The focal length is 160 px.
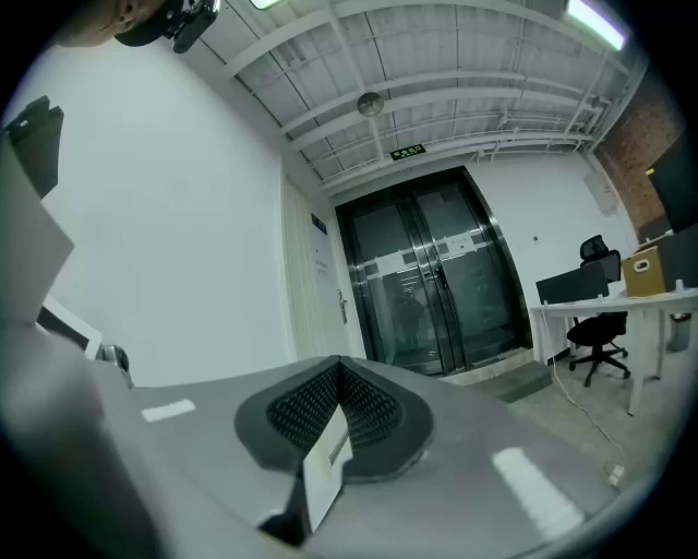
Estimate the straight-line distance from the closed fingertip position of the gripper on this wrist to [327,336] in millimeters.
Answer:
1140

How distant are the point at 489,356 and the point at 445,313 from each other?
0.753 metres

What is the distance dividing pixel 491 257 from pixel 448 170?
1264mm

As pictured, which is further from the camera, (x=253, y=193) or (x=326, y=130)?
(x=326, y=130)

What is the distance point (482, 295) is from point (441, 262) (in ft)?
2.030

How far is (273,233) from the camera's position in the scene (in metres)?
0.847

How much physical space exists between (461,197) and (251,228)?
239.3 centimetres

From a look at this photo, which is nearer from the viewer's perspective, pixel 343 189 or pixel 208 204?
pixel 208 204

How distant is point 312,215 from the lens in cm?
146.4

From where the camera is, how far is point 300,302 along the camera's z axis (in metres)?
0.967

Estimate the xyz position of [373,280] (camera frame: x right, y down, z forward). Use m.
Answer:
(0.318, 0.057, 2.029)

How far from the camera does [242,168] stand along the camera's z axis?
68.5 centimetres

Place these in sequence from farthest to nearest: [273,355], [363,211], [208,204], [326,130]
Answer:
[363,211]
[326,130]
[273,355]
[208,204]

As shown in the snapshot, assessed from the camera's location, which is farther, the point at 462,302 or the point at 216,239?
the point at 462,302

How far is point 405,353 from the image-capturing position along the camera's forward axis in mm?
1754

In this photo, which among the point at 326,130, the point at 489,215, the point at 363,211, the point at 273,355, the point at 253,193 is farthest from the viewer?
the point at 363,211

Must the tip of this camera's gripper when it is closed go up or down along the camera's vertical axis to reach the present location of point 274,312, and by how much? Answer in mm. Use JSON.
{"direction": "down", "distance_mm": 120}

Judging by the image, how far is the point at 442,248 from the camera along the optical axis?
180.0 centimetres

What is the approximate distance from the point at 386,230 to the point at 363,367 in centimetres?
214.7

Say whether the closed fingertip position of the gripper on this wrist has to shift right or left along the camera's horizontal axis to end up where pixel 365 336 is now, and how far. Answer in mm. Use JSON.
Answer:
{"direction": "right", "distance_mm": 216}

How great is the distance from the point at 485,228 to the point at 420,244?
88.0cm

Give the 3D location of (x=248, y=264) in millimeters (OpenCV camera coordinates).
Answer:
(-426, -46, 635)

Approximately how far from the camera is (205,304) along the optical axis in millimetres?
420

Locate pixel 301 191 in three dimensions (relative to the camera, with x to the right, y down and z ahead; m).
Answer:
(-0.420, -0.757, 1.359)

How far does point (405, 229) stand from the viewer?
1.996 m

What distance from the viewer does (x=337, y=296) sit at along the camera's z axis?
1545 mm

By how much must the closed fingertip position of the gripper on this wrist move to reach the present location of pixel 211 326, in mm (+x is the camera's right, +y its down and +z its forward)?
(-426, 110, 311)
